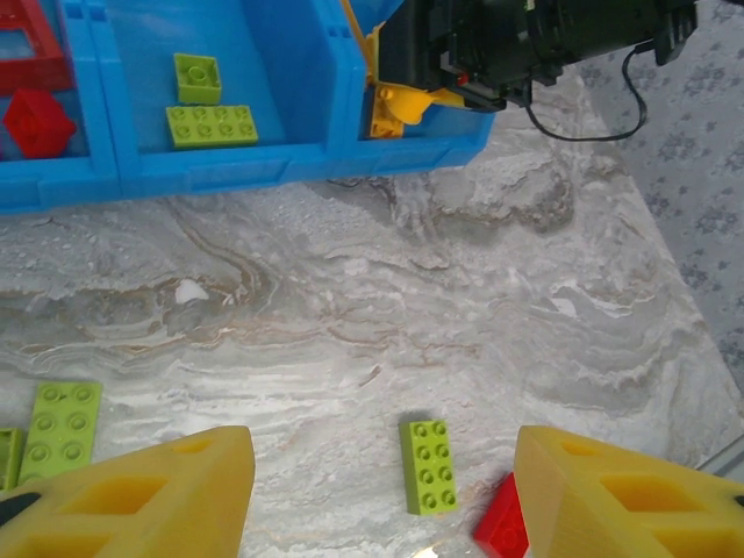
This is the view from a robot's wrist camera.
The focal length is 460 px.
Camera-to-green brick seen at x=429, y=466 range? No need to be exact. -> It's roughly 33 cm from the lens.
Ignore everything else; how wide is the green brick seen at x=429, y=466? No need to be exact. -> 4 cm, roughly.
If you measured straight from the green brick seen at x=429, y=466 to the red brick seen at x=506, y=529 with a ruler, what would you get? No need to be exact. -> Roughly 8 cm.
